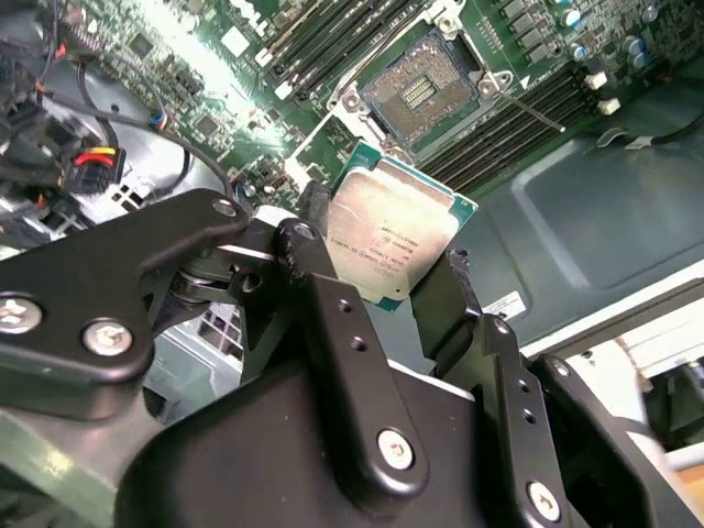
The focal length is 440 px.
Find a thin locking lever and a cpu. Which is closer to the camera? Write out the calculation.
Thin locking lever: pixel (529, 110), depth ≈ 28.1 cm
Cpu: pixel (391, 231), depth ≈ 14.5 cm
Compare the depths: 14.5 < 28.1
Closer to the camera: cpu
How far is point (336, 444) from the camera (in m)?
0.065
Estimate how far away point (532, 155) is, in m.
0.300
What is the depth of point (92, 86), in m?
0.289
